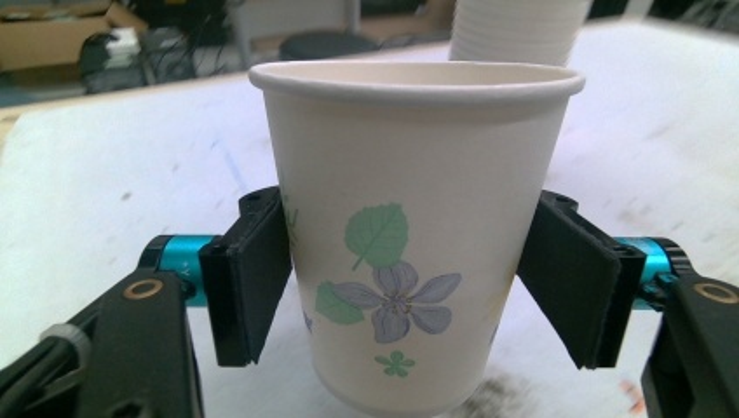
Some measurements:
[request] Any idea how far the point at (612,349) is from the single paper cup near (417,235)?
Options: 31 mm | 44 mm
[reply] 44 mm
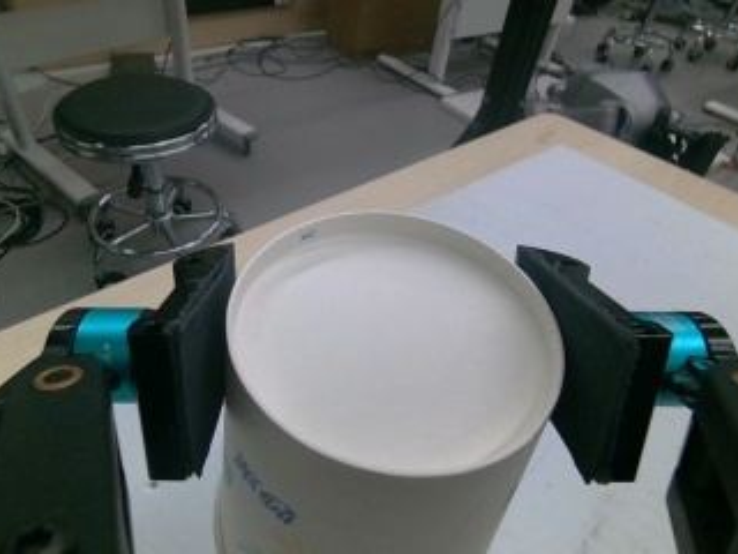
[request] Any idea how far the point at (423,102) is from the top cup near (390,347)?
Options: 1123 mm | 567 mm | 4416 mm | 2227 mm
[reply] 2227 mm
